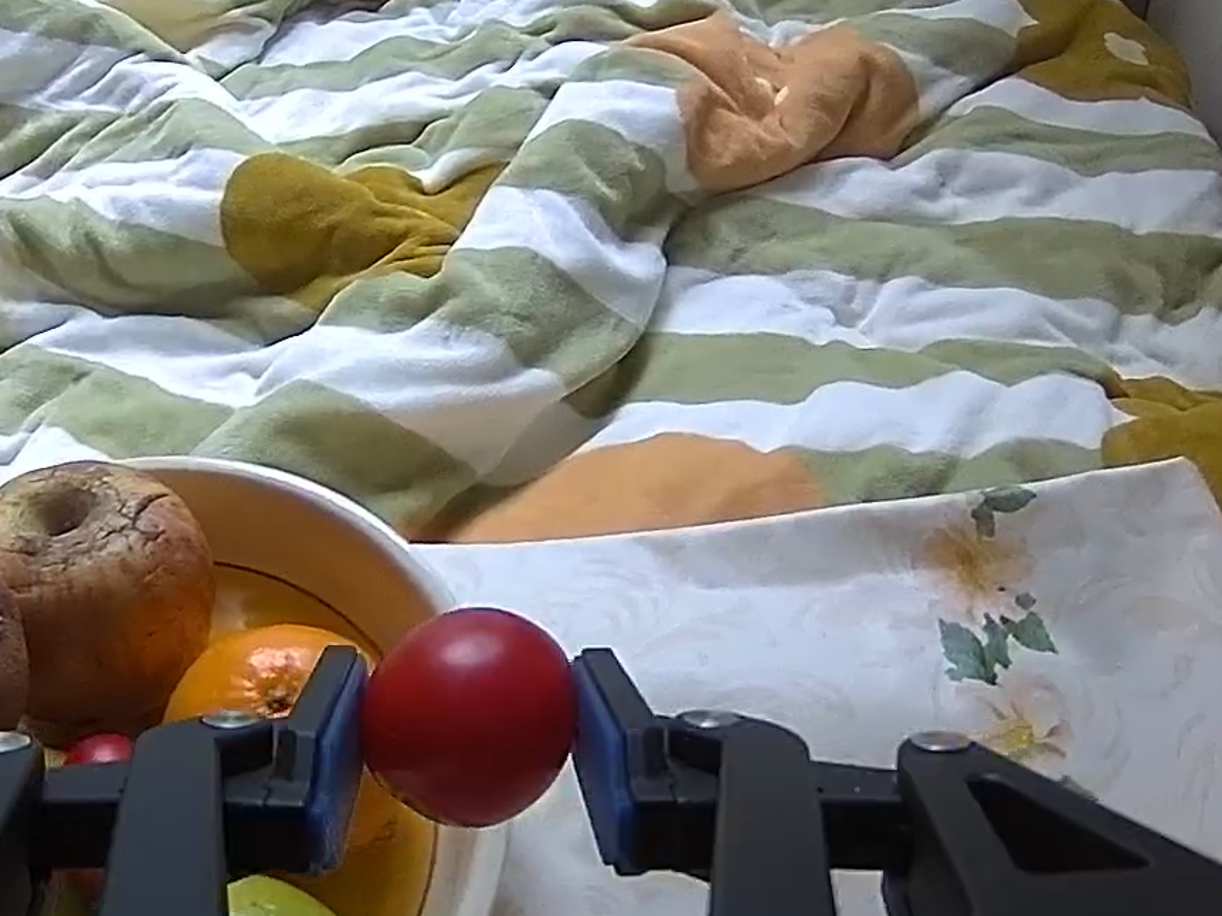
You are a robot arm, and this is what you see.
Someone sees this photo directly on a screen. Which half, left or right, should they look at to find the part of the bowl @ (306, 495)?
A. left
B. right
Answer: A
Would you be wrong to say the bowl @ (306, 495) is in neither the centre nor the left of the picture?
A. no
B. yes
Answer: B
